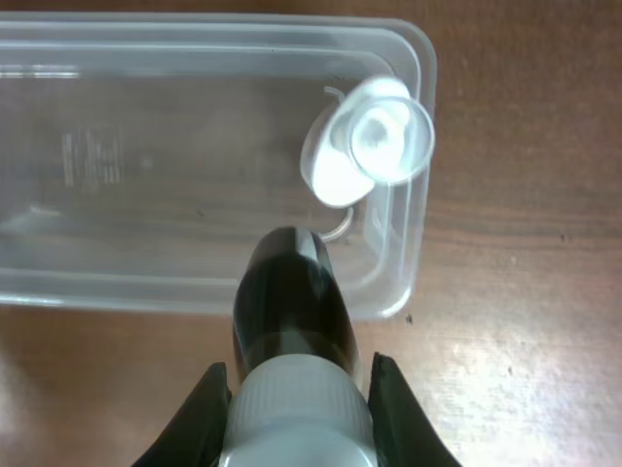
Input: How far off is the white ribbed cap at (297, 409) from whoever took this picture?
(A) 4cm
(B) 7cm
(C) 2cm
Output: B
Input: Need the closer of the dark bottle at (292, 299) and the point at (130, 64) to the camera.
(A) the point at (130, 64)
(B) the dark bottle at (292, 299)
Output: B
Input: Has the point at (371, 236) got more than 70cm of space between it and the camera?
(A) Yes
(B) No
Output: B
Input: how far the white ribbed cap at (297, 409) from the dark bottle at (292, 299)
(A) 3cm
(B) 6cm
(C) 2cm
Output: A
